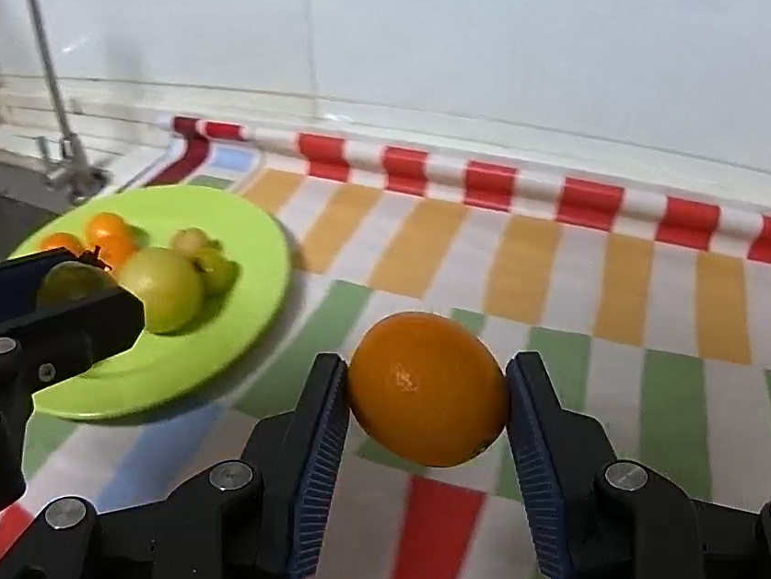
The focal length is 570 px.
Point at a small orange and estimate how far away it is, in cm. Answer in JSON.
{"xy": [426, 386], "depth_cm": 10.6}
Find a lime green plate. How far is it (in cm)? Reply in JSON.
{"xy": [159, 370], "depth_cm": 27.7}
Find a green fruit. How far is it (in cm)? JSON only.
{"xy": [165, 278], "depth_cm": 29.0}
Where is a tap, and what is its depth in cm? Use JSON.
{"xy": [73, 174], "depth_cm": 45.4}
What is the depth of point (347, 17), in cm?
40.4
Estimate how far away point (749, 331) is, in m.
0.317
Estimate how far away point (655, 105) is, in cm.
36.7
